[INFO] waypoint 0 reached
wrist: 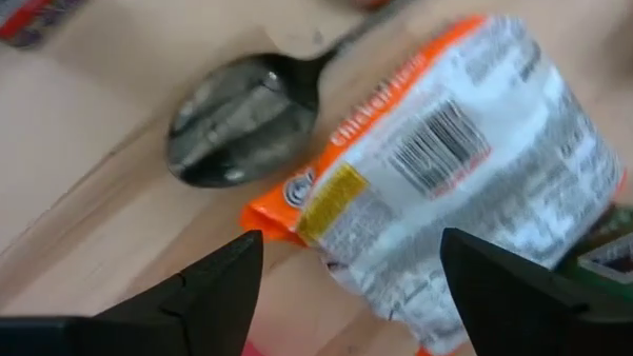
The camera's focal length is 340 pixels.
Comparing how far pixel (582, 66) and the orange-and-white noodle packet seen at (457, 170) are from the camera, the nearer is the orange-and-white noodle packet seen at (457, 170).
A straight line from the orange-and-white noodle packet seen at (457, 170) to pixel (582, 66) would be four inches long.
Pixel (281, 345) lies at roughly six inches from the camera.
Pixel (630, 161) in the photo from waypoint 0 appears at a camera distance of seven inches.
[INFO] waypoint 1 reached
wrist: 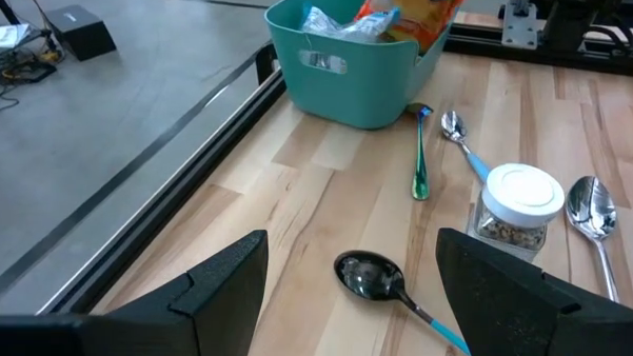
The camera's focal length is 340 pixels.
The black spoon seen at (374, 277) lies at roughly eleven inches from the camera.
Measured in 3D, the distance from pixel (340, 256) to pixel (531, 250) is six inches.
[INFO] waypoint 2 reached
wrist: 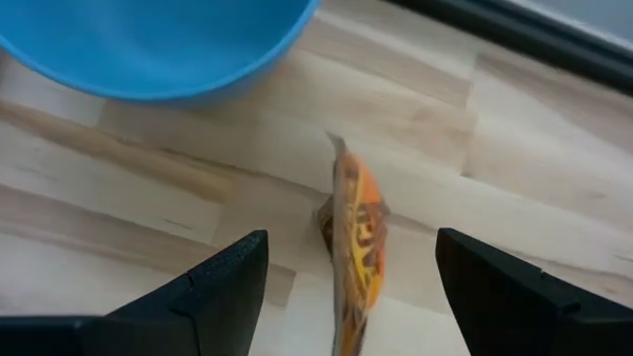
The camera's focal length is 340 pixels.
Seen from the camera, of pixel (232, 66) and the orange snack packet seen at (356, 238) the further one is pixel (232, 66).
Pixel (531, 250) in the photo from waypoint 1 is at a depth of nine inches.
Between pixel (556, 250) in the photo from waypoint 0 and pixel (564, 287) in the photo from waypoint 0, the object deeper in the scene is pixel (556, 250) in the photo from waypoint 0.
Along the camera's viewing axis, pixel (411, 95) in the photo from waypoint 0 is five inches out.
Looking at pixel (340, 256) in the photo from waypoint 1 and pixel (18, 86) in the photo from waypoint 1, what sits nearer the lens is pixel (340, 256) in the photo from waypoint 1.
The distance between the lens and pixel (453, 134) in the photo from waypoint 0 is five inches.
